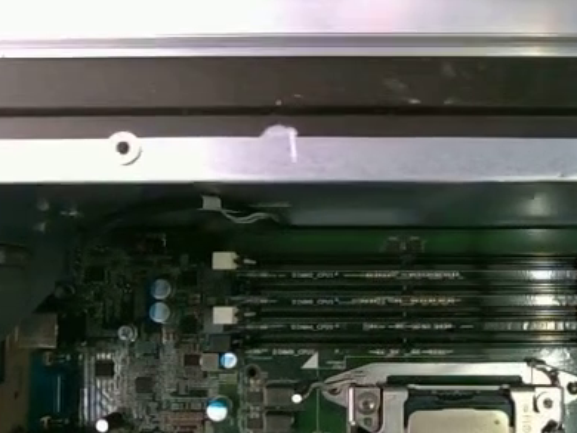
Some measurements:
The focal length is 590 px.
### Kindly provide the distance between the spot at pixel <524, 274> and the spot at pixel <190, 95>. (Unit: centimetres) Round it.
Approx. 18 centimetres

### Which is closer: the spot at pixel <151, 173>, the spot at pixel <17, 349>?
The spot at pixel <151, 173>

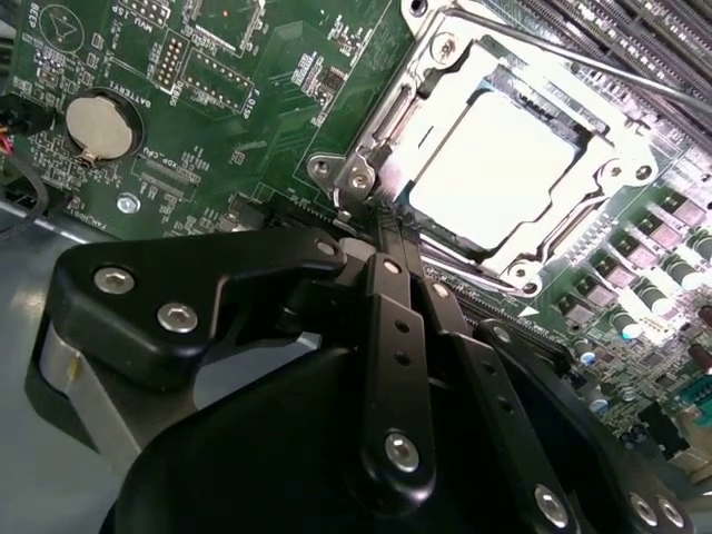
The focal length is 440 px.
### Kindly provide the distance between the spot at pixel <426, 75> and the spot at pixel <596, 239>. (Unit: centimetres) Round it.
Approx. 9 centimetres

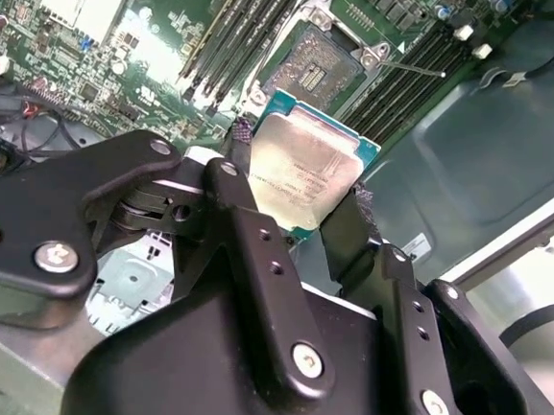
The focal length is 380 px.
### Kindly provide the distance between the spot at pixel <211, 256> and the spot at pixel <285, 340>. (Unit: centimetres) Round it.
Approx. 3 centimetres

